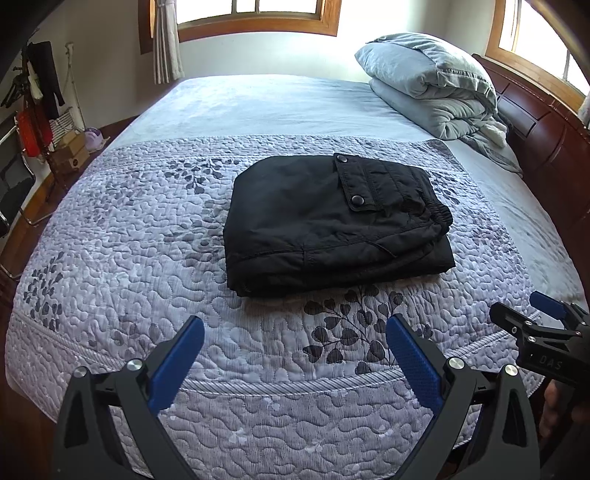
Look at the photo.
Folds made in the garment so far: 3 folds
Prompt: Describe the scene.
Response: A folded black garment lies on a quilted bedspread with a leaf pattern, on a large bed. Folded bedding is piled near the dark wooden headboard, and wood-framed windows let in light. Black grippers with blue pads reach in from the bottom and right, and a chair and hanging clothes are at the left.

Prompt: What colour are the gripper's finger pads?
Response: Dark blue

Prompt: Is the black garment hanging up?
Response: No, it is lying folded on the bed.

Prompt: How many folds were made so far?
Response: 3 folds

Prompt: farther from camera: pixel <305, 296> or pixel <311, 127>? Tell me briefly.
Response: The farther one is pixel <311, 127>.

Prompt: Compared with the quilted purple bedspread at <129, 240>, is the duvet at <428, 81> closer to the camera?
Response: No

